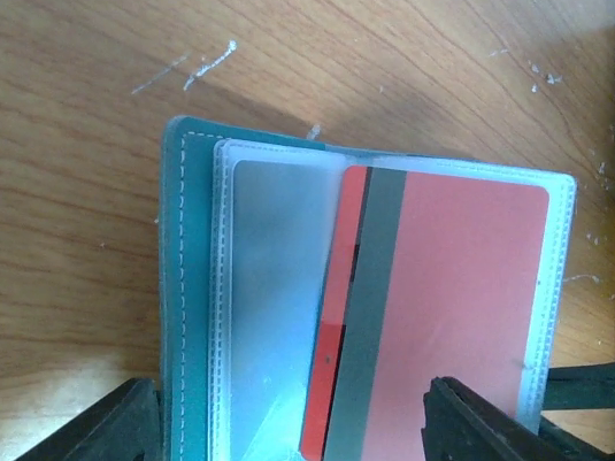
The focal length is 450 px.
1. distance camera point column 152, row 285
11.2 centimetres
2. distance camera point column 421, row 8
16.6 centimetres
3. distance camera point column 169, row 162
8.6 centimetres
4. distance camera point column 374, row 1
15.1 centimetres
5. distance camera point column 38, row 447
6.1 centimetres
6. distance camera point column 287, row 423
12.2 centimetres
